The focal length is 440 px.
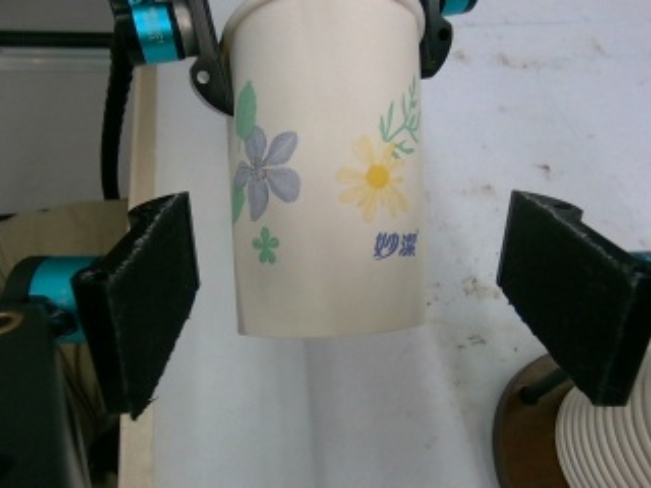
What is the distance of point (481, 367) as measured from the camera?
0.224m

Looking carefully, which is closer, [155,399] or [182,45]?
[182,45]

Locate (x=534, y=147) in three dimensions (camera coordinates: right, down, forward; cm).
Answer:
(14.9, -6.9, 31.9)

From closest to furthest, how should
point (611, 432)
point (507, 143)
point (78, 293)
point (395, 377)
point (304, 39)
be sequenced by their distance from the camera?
point (78, 293) → point (304, 39) → point (611, 432) → point (395, 377) → point (507, 143)

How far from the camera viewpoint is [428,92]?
34.0 centimetres

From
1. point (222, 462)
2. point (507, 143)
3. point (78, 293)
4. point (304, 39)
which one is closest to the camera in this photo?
point (78, 293)

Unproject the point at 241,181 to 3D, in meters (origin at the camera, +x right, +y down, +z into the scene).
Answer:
(-0.020, -0.015, 0.105)

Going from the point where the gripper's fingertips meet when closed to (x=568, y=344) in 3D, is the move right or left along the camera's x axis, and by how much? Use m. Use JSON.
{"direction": "right", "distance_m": 0.038}

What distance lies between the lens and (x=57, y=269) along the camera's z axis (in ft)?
0.261

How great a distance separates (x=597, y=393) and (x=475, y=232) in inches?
7.97

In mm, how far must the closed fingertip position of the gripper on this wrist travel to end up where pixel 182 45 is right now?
72

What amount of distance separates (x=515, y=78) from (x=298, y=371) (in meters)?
0.298

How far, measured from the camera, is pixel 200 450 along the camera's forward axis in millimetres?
190

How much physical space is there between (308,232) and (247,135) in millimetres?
34

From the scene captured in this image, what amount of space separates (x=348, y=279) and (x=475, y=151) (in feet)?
0.796

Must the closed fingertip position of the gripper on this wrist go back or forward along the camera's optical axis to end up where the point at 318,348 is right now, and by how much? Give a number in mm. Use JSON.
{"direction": "forward", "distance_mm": 108}

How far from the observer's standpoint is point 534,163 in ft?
1.015

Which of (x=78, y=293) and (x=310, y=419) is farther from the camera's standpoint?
(x=310, y=419)

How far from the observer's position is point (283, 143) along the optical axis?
0.093 m

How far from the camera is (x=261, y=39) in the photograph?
0.348 feet

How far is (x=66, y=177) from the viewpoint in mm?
1042

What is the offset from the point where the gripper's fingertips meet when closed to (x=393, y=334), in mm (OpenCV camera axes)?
(29, 40, 116)

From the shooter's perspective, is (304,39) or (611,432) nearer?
(304,39)

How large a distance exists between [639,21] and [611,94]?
0.138 metres

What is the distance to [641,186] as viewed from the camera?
0.309m

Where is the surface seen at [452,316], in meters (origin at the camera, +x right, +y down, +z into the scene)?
(0.068, 0.039, 0.238)

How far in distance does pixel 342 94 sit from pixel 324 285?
1.74 inches
